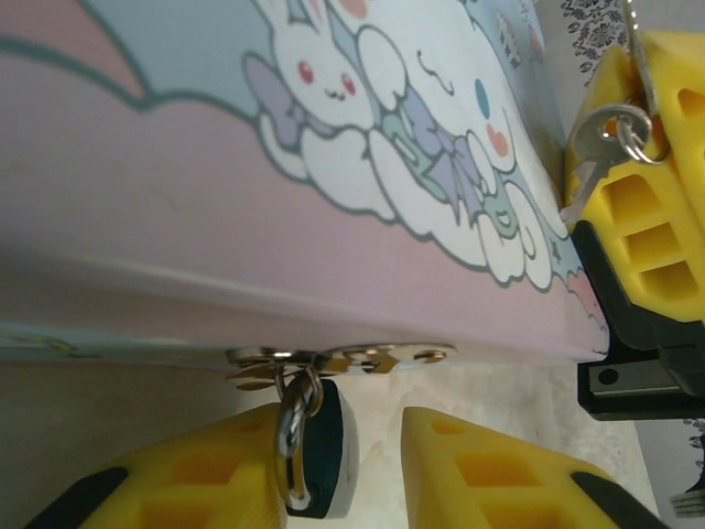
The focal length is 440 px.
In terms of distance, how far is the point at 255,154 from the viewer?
39 millimetres

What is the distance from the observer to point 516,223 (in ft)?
0.253

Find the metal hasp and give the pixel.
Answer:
(375,357)

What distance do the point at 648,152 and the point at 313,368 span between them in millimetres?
82

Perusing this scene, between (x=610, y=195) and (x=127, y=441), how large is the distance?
12.1 centimetres

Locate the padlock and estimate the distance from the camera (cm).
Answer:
(322, 452), 8.4 cm

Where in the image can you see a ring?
[636, 131]

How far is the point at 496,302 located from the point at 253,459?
0.146 feet

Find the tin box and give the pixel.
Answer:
(166, 165)

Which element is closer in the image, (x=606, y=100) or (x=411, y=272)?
(x=411, y=272)

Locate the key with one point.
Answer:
(594, 154)

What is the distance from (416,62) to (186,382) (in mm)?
84

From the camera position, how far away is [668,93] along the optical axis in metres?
0.084

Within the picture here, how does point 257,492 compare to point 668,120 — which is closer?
point 257,492

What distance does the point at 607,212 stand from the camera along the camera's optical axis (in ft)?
0.328

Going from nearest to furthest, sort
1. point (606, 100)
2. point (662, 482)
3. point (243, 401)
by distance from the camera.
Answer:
1. point (606, 100)
2. point (243, 401)
3. point (662, 482)

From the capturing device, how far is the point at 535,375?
0.273 meters

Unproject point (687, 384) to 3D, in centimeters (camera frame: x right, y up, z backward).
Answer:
(8.9, -3.0, -11.1)

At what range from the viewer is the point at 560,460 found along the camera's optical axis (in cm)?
6.8

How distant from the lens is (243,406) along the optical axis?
112 millimetres

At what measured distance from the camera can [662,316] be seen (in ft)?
0.343

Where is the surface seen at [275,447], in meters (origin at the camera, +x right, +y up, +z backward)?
(-0.011, -0.029, -0.069)
